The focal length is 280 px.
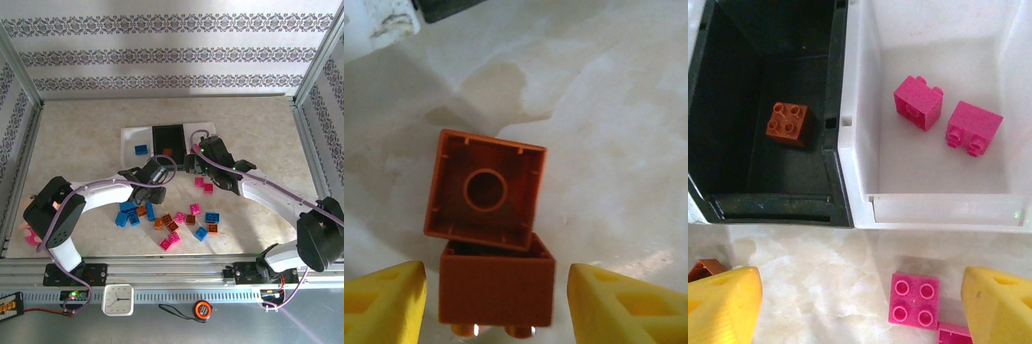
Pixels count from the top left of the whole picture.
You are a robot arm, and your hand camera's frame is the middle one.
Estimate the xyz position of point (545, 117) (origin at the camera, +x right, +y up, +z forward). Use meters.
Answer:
(0.011, 0.021, 0.107)

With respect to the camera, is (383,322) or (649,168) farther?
(649,168)

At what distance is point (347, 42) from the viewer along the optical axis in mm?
70

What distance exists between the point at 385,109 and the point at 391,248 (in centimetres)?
5.2

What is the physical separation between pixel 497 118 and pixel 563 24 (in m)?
0.043

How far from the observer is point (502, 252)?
0.280ft

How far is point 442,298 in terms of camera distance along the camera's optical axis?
74 mm

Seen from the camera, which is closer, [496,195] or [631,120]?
[496,195]

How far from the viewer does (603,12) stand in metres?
0.109

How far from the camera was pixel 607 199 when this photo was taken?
111 millimetres

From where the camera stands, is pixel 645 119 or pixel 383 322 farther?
pixel 645 119

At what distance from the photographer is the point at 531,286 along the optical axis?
0.076 m

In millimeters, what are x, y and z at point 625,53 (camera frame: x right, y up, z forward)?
(41, 45, 110)

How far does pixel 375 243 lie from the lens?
10.2 centimetres

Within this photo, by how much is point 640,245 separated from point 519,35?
0.305ft

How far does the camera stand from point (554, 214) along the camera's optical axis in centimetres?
10.9
